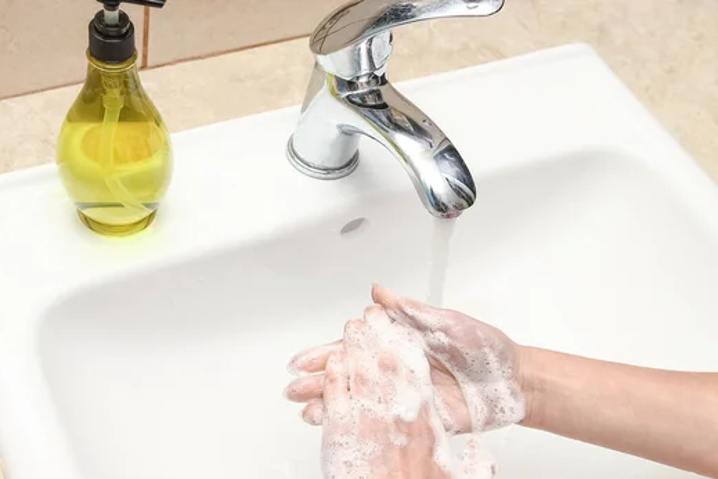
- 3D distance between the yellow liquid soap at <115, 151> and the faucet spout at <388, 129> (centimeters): 19
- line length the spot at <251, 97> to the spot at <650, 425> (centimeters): 40
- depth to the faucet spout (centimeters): 120
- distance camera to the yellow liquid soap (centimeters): 118
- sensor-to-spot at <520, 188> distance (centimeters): 136
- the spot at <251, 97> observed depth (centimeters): 137
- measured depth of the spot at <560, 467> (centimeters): 129
